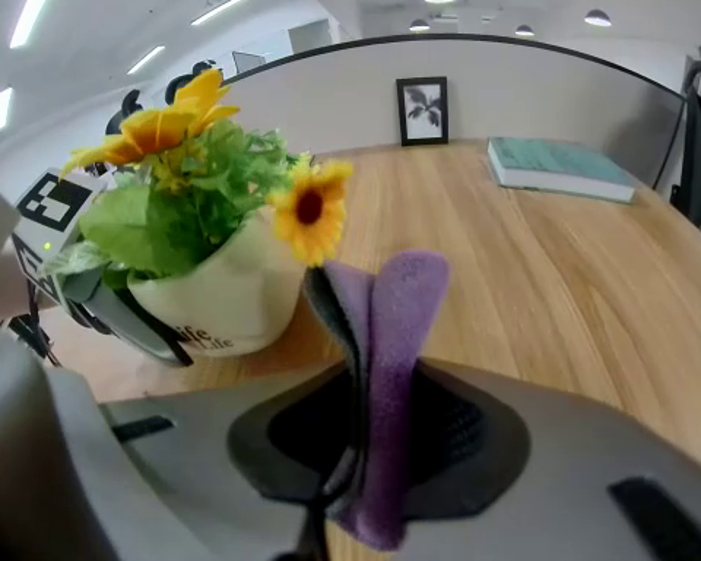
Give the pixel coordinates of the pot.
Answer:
(228, 294)

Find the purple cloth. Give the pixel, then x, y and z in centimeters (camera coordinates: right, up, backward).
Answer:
(389,358), at (1.5, -3.1, -8.5)

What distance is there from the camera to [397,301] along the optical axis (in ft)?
0.302

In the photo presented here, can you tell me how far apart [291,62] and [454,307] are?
1.922 ft

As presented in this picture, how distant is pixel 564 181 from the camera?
212mm

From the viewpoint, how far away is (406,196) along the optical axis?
29.3 centimetres

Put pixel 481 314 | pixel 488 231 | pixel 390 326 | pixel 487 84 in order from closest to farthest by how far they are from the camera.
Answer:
pixel 390 326 < pixel 481 314 < pixel 488 231 < pixel 487 84

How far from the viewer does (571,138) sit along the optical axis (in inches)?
13.33

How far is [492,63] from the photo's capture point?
27.6 centimetres

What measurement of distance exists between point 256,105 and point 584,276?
702 millimetres

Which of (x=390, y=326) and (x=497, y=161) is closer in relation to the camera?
(x=390, y=326)

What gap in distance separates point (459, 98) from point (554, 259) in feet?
1.458

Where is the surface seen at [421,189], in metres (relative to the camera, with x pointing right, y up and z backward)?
(0.105, 0.136, -0.298)

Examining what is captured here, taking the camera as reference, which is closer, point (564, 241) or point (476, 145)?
point (564, 241)

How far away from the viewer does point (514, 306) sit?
5.93 inches

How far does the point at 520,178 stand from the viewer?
0.242 m

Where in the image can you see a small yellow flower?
(308, 211)

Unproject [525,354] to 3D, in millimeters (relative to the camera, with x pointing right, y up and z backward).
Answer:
(120, -57, -125)

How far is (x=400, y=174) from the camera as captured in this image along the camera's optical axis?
34.6 cm

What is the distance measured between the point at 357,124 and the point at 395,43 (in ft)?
0.684
